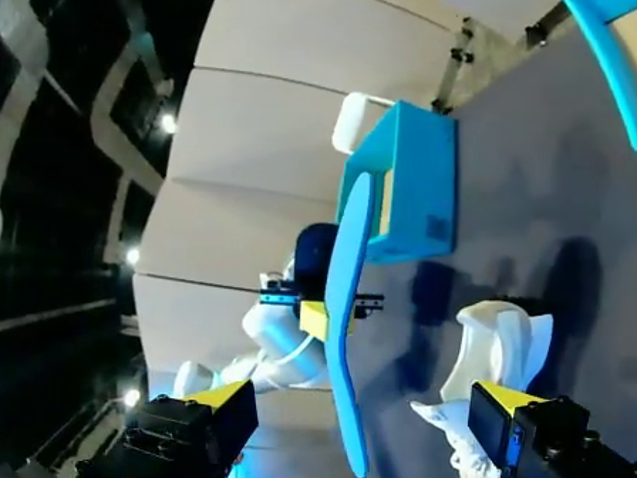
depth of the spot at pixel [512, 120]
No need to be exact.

40 cm.

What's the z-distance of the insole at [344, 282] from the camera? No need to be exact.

20 cm.

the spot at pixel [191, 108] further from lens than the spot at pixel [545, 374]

Yes.

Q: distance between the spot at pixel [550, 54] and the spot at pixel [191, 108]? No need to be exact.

208 cm.

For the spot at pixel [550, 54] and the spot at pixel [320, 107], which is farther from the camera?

The spot at pixel [320, 107].

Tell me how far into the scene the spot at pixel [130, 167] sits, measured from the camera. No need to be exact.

458 cm.

